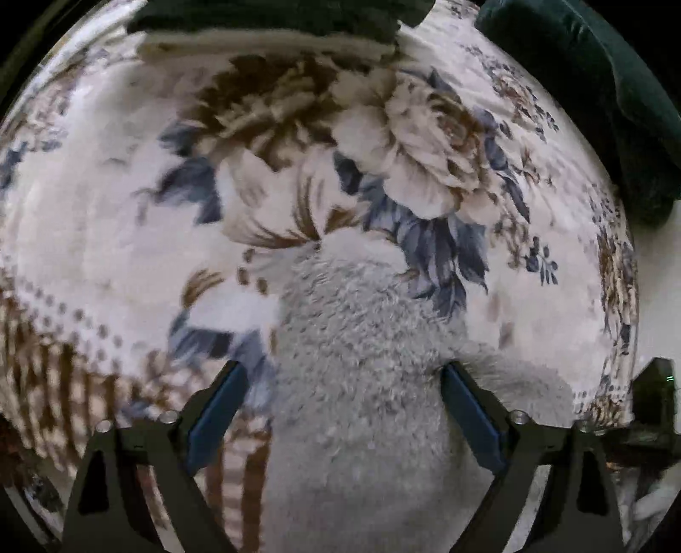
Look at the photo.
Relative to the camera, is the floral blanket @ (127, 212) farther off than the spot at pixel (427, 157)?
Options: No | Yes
No
